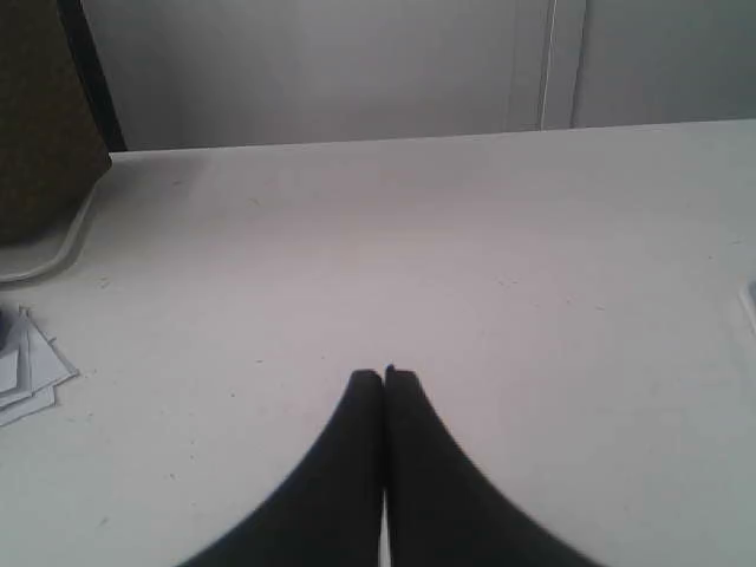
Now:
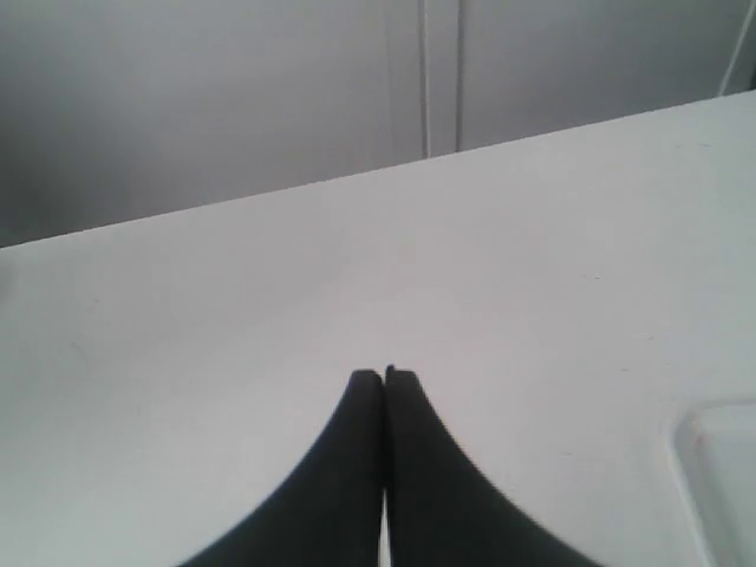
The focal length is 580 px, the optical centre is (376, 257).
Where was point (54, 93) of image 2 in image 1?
[244, 75]
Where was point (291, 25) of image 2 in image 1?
[443, 42]
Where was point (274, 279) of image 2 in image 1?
[409, 182]
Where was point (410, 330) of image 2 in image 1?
[522, 218]
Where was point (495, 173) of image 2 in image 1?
[610, 143]
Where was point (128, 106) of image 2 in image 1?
[297, 95]
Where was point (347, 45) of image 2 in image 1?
[487, 65]
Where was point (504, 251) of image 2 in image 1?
[613, 185]
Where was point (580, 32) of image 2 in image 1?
[701, 81]
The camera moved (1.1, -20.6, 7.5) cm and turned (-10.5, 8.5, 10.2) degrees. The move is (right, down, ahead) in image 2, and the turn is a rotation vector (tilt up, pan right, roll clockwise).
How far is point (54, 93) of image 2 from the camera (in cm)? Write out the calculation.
Same point in image 1: (244, 75)
Lens distortion: small
Without the rotation = (244, 75) rotated by (10.5, -8.5, -10.2) degrees = (90, -25)
Parallax in y = -25 − 93 = -118 px
Pixels from centre = -25 − 257 = -282 px
Depth = (focal length × move down − pixels from centre × move ahead) ÷ parallax = (580 × (-20.6) − (-282) × 7.5) ÷ (-118) = (-11948 − (-2115)) ÷ (-118) = -9833 ÷ (-118) = 83.3 cm
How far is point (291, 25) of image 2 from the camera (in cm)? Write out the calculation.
Same point in image 1: (443, 42)
Lens distortion: small
Without the rotation = (443, 42) rotated by (10.5, -8.5, -10.2) degrees = (306, -90)
Parallax in y = -90 − 25 = -115 px
Pixels from centre = -90 − 257 = -347 px
Depth = (focal length × move down − pixels from centre × move ahead) ÷ parallax = (580 × (-20.6) − (-347) × 7.5) ÷ (-115) = (-11948 − (-2602.5)) ÷ (-115) = -9345.5 ÷ (-115) = 81.3 cm
